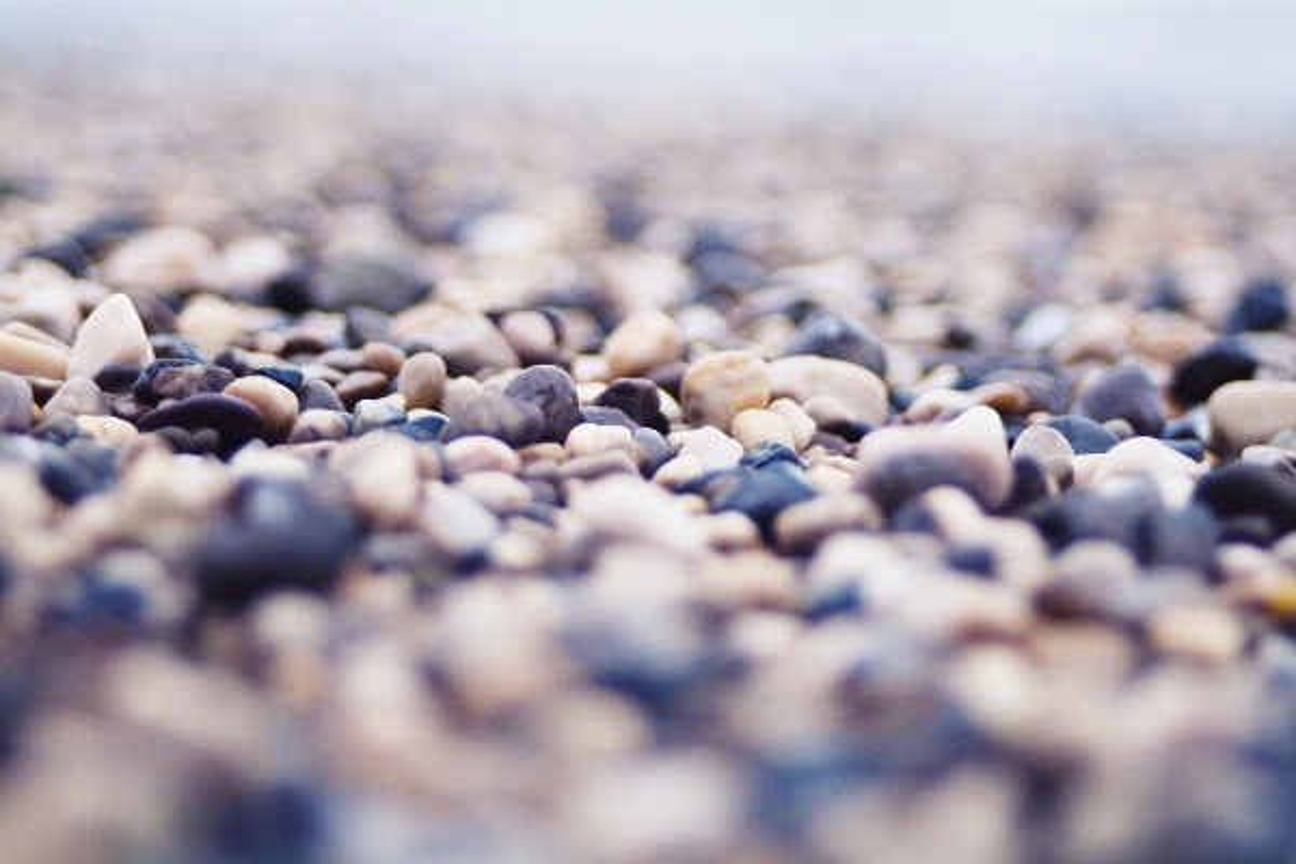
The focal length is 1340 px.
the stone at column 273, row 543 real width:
0.038 m
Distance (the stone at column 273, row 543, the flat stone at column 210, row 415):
0.082 m
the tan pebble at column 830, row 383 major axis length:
0.036 m
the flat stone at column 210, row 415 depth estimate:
0.320 m
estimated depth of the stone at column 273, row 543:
0.250 m
